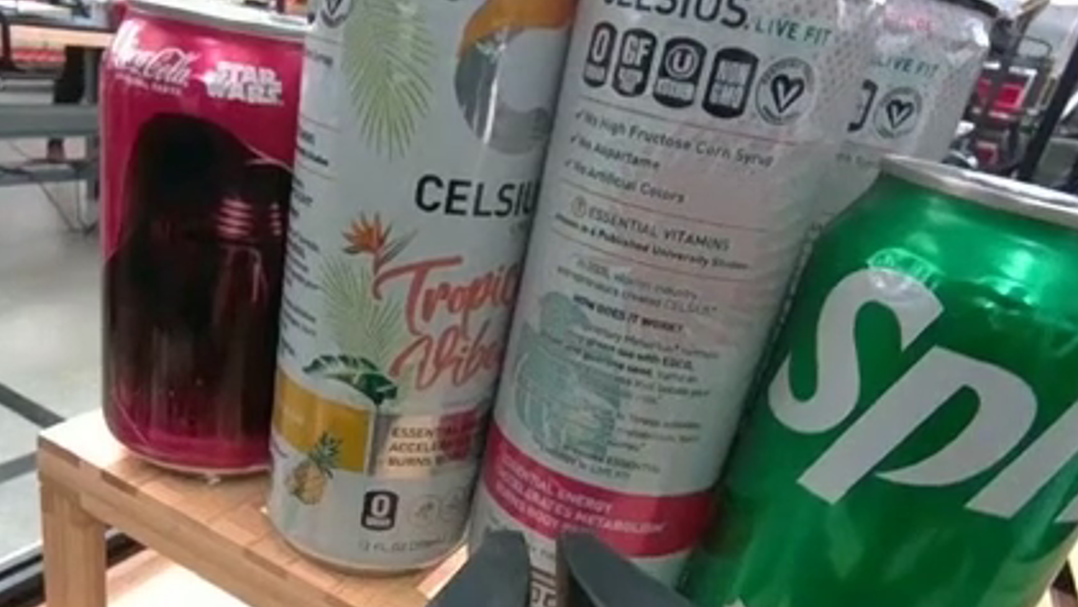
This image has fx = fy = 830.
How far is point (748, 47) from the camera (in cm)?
13.9
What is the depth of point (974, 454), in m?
0.147
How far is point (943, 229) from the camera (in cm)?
14.5
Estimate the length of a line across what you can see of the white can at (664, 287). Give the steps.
Real span ≈ 5.0 cm
Edge pixels: (531, 258), (773, 312)
Apparent span = √((773 − 531)² + (312 − 258)²) = 248 px
